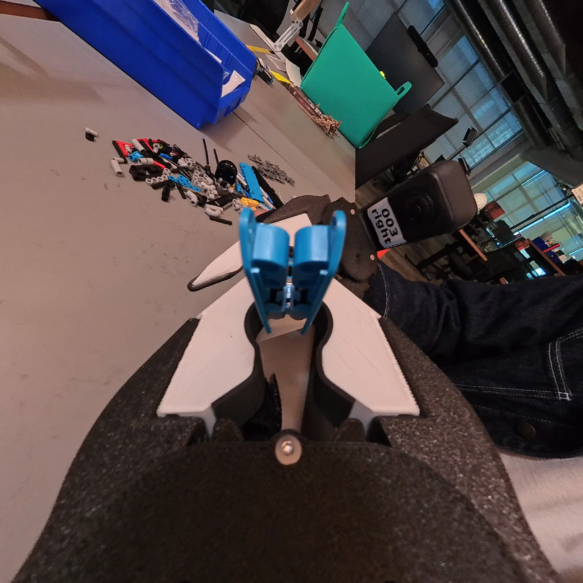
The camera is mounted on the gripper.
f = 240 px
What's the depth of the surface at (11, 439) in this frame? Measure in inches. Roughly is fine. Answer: 5 inches.
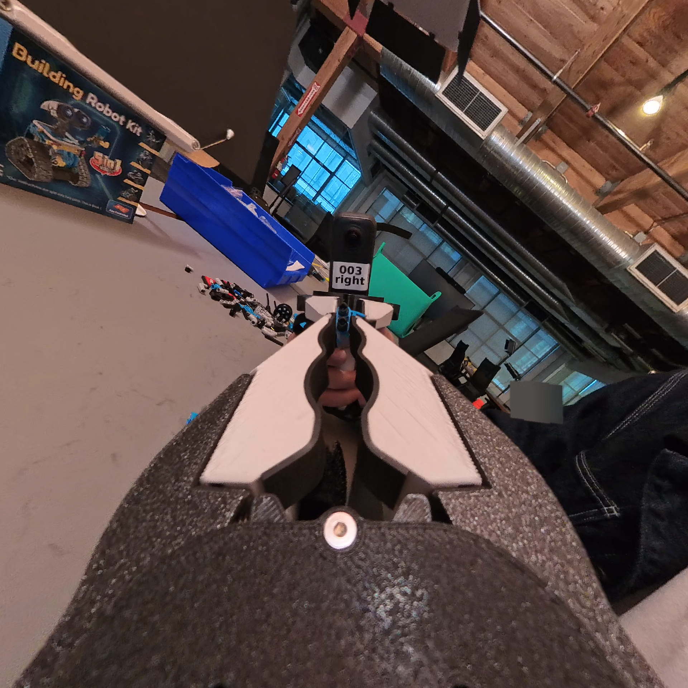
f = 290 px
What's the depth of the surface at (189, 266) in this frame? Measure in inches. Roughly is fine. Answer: 16 inches.
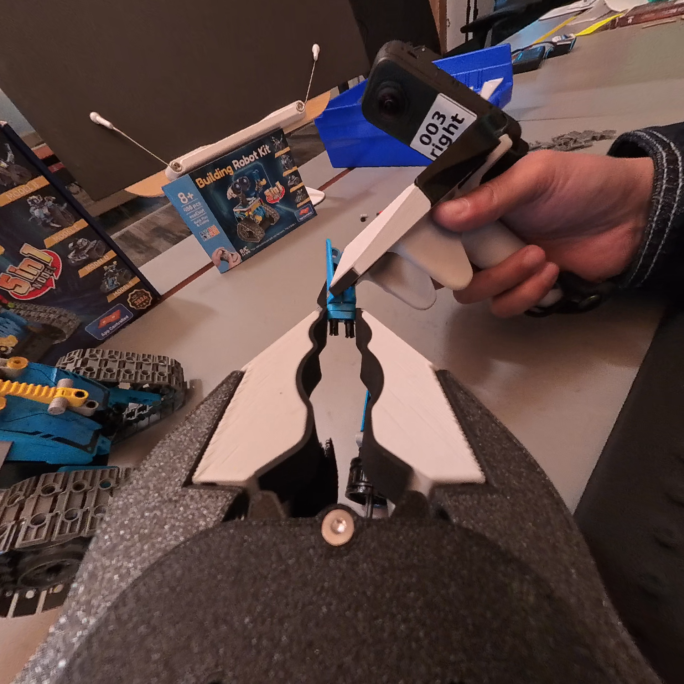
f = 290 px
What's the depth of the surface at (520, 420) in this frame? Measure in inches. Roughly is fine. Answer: 7 inches.
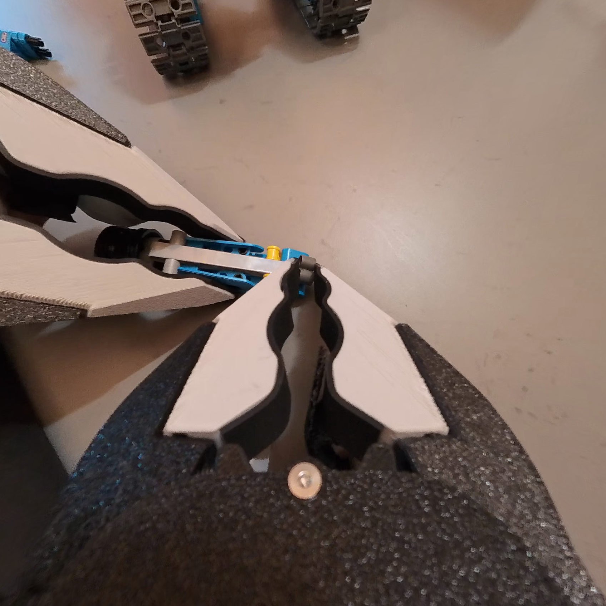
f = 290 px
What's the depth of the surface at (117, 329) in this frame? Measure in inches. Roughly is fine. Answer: 6 inches.
